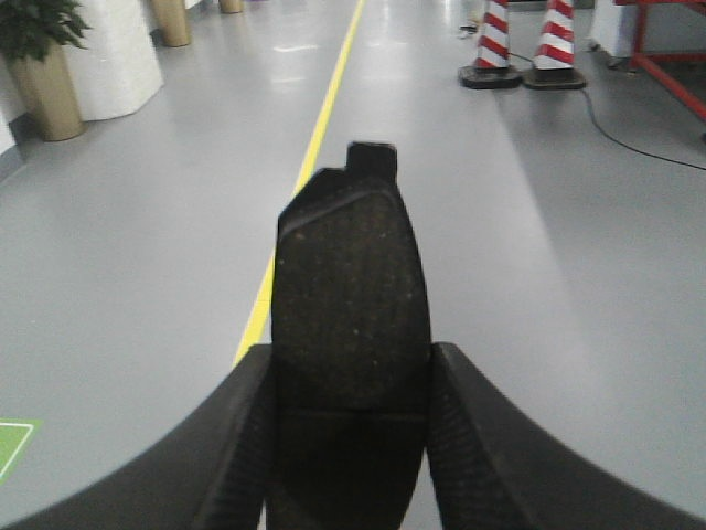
Q: How far is the spot at pixel <690, 96> from where the picture was taken? Roughly is fine.
A: 274 centimeters
Q: How far away does the spot at pixel <629, 191> sit from the point where this was shot? Roughly is fine.
A: 228 centimeters
Q: Based on this photo, what's the distance between the spot at pixel <506, 119> and the spot at pixel <417, 113>? Roughly is fine.
A: 50 centimeters
